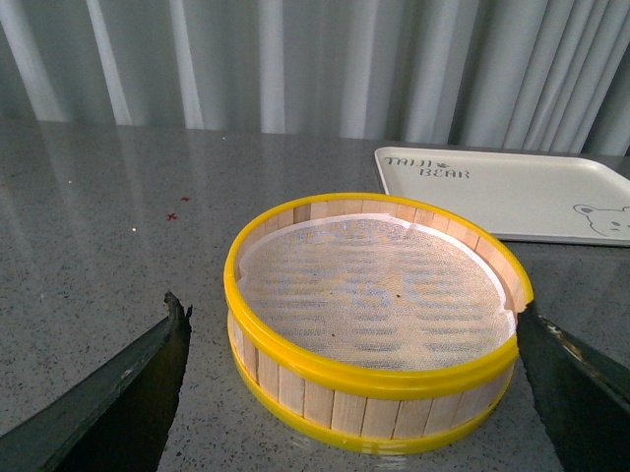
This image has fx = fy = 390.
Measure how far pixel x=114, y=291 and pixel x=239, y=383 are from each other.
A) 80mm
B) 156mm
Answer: B)
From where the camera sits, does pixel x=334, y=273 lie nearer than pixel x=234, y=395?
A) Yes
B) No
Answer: B)
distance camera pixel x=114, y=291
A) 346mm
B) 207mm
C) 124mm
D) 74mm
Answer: A)
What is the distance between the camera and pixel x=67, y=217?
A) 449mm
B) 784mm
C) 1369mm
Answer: A)
